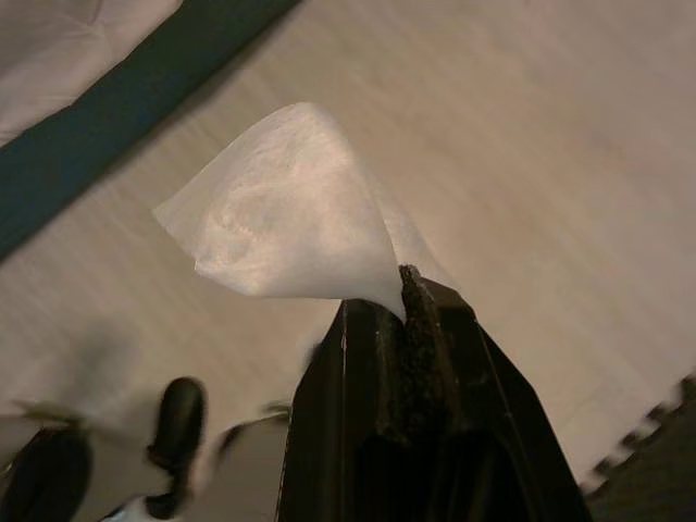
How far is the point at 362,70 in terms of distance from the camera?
2.492ft

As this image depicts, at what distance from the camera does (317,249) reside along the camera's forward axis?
8.2 cm

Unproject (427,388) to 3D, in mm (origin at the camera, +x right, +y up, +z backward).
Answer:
(12, -19, -63)

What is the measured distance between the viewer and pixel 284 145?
10.7 centimetres

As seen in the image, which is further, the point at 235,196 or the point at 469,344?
the point at 235,196

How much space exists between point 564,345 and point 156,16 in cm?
71.3

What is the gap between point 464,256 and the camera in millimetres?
677

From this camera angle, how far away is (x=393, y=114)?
735mm

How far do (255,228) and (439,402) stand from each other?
0.168ft

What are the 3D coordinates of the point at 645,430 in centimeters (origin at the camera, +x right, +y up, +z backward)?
(43.0, -24.7, -62.7)

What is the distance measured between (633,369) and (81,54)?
0.847 m

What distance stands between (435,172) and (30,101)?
554 mm

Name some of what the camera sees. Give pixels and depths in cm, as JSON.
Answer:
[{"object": "crumpled white tissue", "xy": [284, 233], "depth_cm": 8.7}]

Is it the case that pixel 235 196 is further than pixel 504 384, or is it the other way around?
pixel 235 196

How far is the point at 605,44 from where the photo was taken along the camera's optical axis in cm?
83.0

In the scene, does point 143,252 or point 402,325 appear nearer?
point 402,325

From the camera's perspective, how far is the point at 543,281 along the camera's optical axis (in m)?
0.663

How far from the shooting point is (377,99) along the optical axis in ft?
2.439
